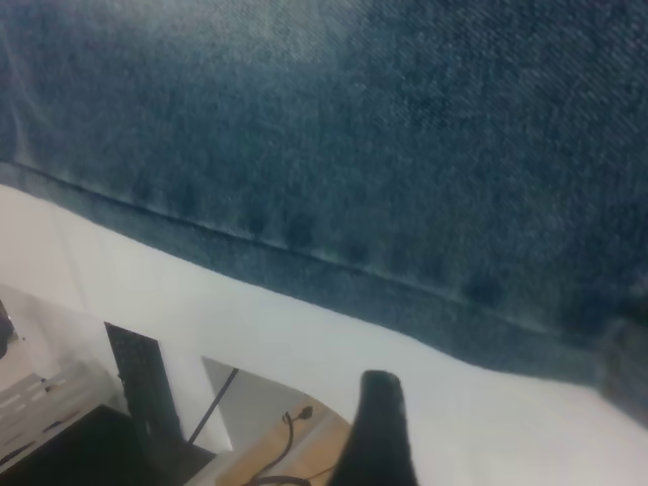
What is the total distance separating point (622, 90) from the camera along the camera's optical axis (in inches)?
4.28

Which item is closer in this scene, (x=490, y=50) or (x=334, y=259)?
(x=490, y=50)

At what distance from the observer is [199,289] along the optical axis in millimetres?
222

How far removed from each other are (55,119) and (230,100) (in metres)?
0.095

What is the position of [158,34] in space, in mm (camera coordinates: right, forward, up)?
(-45, 175, 60)

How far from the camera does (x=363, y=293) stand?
16.5 centimetres

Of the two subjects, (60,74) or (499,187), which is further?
(60,74)

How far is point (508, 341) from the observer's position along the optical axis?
14.4 cm

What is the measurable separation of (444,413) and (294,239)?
6.4 centimetres

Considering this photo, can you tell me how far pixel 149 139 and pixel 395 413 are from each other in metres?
0.132

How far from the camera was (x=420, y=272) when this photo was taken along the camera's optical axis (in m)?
0.152

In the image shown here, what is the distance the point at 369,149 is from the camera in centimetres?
14.7

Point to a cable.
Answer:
[290,422]

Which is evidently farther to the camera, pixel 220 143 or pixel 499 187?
pixel 220 143

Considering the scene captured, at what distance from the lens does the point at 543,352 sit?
0.140 meters

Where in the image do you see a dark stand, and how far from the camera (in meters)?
(137, 389), 1.139 meters

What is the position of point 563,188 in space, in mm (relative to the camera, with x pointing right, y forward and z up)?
(48, 122, 12)

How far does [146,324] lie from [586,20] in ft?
0.673

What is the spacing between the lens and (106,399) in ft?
4.185
